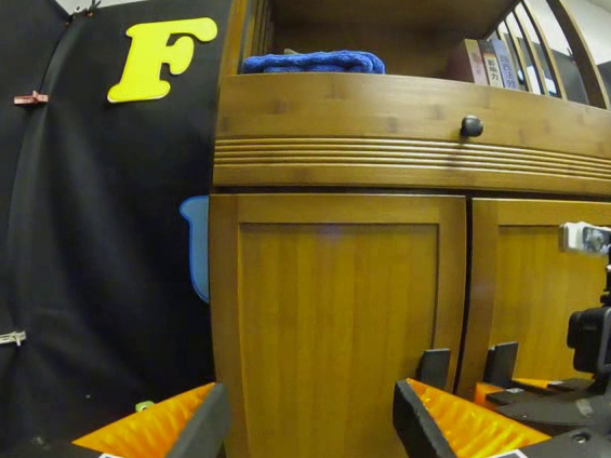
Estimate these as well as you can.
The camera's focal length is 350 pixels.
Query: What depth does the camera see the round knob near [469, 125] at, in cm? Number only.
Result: 33.8
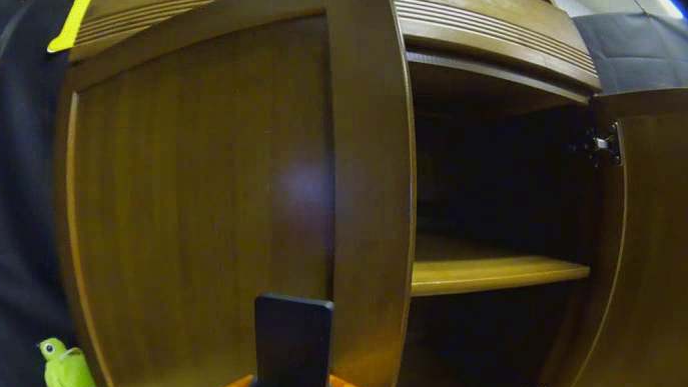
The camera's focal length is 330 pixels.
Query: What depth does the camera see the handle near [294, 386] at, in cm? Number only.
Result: 10.1
